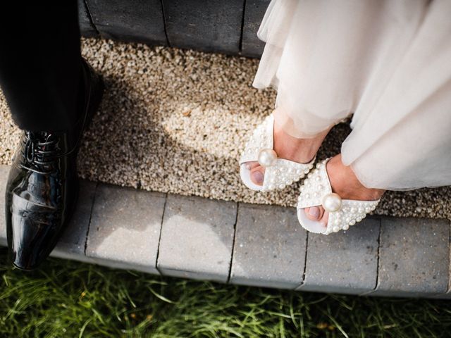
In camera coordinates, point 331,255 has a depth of 88.4 cm.
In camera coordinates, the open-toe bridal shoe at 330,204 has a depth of 84.1 cm.
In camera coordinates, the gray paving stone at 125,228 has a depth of 88.5 cm.
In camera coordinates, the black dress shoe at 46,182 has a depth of 83.7 cm.
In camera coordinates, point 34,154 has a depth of 82.1 cm.
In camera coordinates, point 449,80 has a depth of 63.7 cm.
